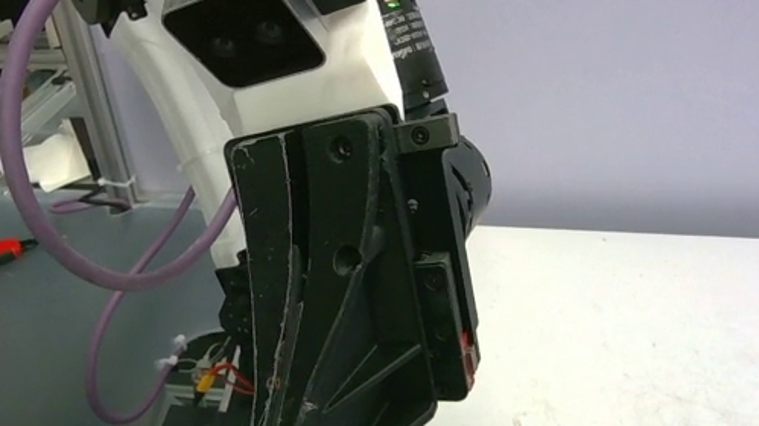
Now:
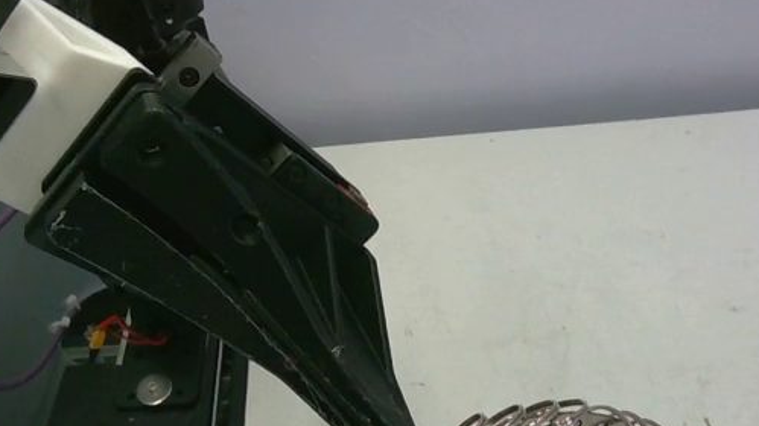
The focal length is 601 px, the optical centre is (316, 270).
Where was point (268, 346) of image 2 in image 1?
moved
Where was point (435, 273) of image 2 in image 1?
[545, 366]
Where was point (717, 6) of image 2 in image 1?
out of view
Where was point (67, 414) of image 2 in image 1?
out of view
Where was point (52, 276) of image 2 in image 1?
[162, 312]
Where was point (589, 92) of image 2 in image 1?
[705, 203]
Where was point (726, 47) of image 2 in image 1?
out of view
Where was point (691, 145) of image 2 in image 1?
out of view
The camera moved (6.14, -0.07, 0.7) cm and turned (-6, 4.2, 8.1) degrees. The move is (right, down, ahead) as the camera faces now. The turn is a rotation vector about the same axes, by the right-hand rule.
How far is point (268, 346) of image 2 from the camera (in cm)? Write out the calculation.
In image 1: it moved, so can't triangulate
Depth by eye ≈ 17.4 cm
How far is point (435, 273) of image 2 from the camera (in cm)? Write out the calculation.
In image 1: (545, 366)
Lens distortion: small
With the camera's turn undone = (545, 366) rotated by (6, -4.2, -8.1) degrees = (501, 272)
Parallax in x = 501 - 435 = 66 px
Pixels from centre = 501 - 316 = 185 px
Depth = (focal length × move right - pixels from centre × move ahead) / parallax = (601 × 6.14 - 185 × 0.7) / 66 = (3690.14 - 129.5) / 66 = 3560.64 / 66 = 53.9 cm
